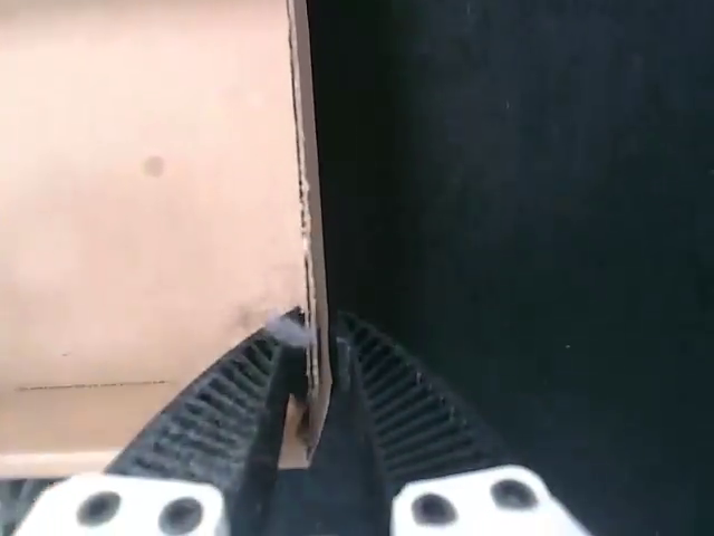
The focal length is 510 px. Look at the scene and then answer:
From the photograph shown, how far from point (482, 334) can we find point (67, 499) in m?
0.11

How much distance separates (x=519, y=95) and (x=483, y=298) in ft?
0.20

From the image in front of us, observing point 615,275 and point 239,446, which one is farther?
point 615,275

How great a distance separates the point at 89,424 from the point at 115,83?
0.313ft

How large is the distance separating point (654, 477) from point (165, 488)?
13.8 centimetres

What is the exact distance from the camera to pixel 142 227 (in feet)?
0.49

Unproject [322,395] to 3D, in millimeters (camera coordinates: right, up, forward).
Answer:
(-7, -33, 125)

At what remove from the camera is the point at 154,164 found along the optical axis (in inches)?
5.84

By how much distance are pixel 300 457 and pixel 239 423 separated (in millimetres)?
30

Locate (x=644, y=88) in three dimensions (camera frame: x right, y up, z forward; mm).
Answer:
(83, 49, 144)

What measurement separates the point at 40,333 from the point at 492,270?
138 mm

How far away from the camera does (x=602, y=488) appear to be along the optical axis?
0.485ft

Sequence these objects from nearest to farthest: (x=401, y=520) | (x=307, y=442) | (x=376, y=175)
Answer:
(x=401, y=520), (x=307, y=442), (x=376, y=175)

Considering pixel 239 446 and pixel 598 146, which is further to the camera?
pixel 598 146

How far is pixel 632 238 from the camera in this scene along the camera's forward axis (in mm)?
146

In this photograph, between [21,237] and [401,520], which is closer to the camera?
[401,520]

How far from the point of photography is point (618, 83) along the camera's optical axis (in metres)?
0.14

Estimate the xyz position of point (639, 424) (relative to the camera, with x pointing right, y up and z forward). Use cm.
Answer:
(8.3, -4.7, 14.7)

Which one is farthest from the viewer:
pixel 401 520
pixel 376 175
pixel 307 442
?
pixel 376 175

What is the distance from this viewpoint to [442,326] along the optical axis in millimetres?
151

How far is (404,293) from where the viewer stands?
15.2cm

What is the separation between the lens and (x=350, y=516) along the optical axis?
15.4cm

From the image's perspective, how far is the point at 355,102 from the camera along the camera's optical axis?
152 mm
